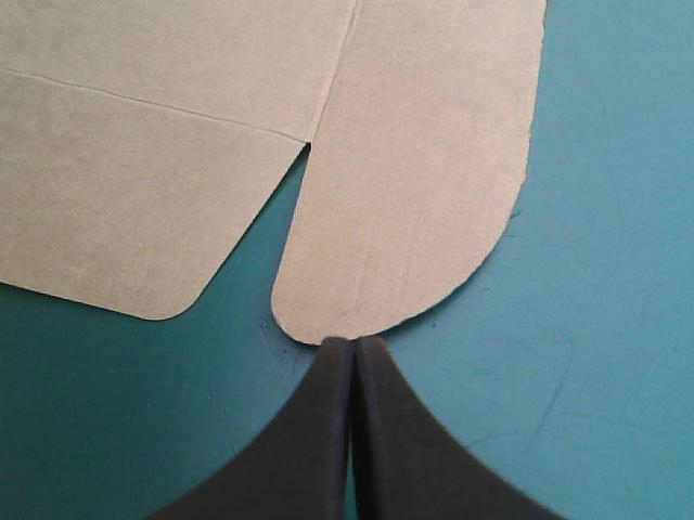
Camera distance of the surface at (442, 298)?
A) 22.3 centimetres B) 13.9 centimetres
A
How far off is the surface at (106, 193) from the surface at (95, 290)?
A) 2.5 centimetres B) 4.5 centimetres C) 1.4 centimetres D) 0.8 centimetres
B
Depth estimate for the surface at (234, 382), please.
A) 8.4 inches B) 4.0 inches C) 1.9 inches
A
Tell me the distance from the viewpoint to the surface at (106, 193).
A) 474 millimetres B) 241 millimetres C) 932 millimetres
B
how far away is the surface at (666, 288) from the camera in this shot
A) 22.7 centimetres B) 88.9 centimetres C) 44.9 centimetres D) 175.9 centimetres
A
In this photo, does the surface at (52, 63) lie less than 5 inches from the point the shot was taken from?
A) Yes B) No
B
